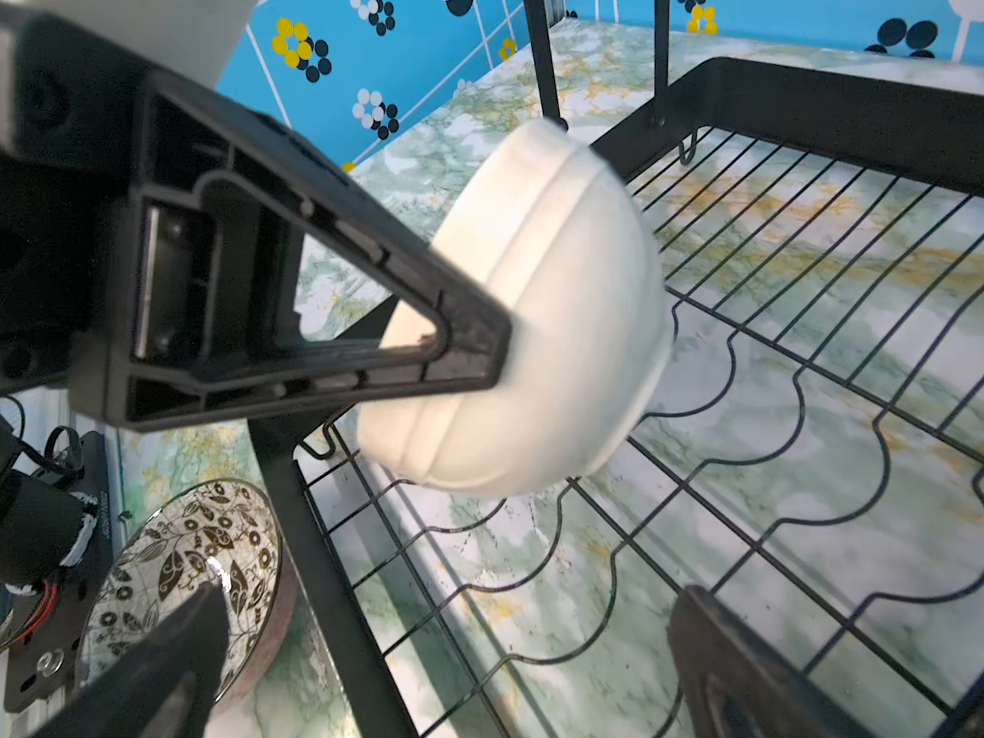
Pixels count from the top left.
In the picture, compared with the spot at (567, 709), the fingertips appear higher.
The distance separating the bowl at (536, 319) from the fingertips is 0.06 metres.
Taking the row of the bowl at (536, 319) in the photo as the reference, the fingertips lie below it.
